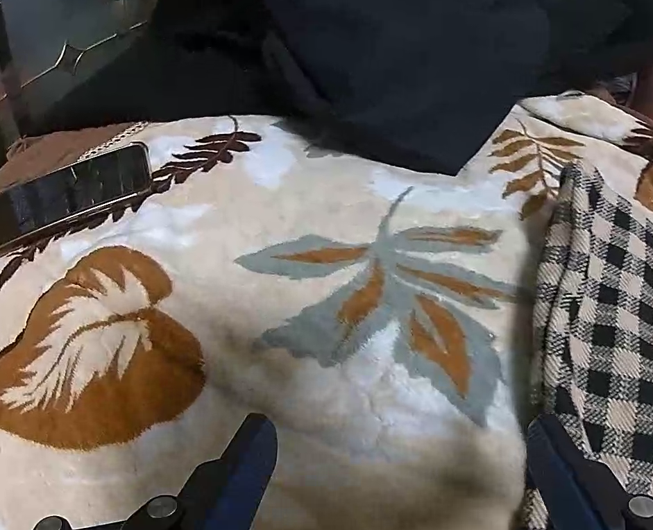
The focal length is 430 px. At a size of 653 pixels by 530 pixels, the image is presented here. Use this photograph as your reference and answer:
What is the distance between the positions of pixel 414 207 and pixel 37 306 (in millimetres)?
239

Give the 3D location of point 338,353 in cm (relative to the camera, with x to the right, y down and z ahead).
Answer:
(0.5, 4.0, 19.2)

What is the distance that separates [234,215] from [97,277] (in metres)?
0.098

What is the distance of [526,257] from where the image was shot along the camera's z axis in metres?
0.239

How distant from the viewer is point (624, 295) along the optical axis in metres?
0.192

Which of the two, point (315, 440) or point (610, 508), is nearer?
point (610, 508)

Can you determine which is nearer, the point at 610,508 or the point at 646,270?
the point at 610,508

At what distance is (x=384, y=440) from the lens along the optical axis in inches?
6.24

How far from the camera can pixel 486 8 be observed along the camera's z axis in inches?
10.50

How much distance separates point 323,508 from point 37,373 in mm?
162

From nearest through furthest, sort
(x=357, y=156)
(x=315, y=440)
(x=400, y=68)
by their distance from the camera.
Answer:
(x=315, y=440)
(x=400, y=68)
(x=357, y=156)

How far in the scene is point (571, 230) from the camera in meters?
0.209

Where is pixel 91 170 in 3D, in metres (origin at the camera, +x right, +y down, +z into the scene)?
(-0.193, -0.079, 0.306)

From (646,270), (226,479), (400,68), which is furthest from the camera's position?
(400,68)

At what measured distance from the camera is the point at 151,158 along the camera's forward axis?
1.066ft

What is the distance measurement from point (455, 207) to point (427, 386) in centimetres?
13.7

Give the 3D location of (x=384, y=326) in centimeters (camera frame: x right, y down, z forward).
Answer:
(2.7, 2.9, 19.8)

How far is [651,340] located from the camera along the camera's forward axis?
17.4cm

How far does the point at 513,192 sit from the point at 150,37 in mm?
409

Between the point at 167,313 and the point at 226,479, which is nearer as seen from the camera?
the point at 226,479

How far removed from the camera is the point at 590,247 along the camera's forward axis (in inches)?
8.14

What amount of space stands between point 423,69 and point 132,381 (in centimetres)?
26.0

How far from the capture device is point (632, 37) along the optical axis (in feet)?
1.109
